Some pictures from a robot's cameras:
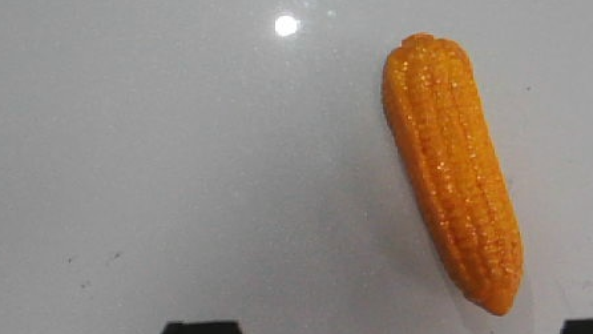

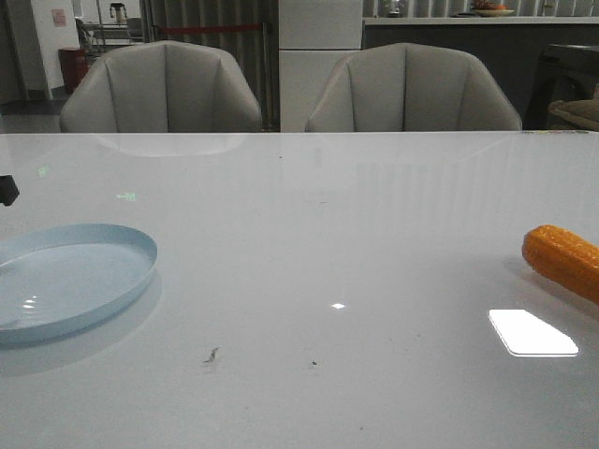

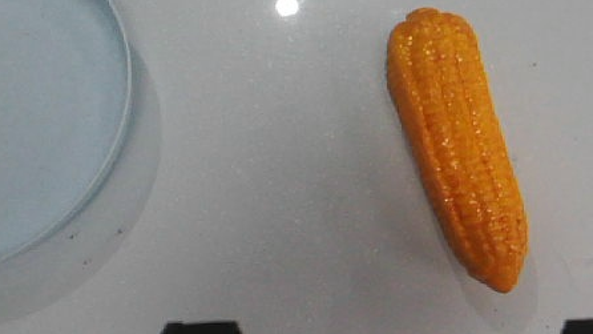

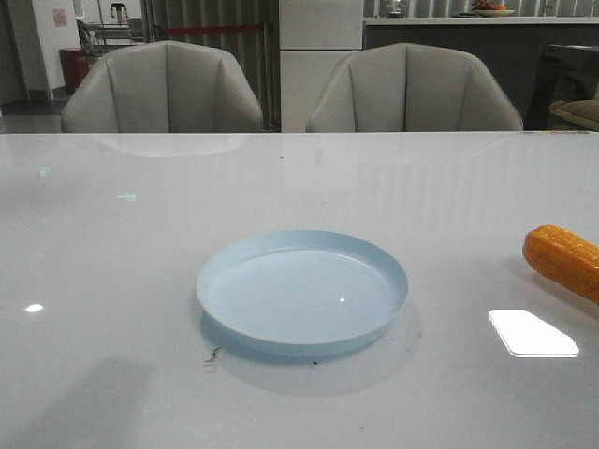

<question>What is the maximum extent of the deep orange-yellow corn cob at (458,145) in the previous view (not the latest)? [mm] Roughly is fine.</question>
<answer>135 millimeters</answer>
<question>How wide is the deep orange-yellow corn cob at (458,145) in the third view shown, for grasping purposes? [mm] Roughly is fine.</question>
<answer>42 millimeters</answer>
